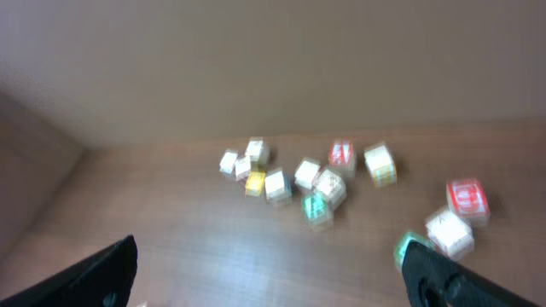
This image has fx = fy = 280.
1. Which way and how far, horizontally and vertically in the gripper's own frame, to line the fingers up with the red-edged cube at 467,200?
right: 20.3 centimeters, then down: 9.3 centimeters
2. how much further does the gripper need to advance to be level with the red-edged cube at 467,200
16.9 centimeters
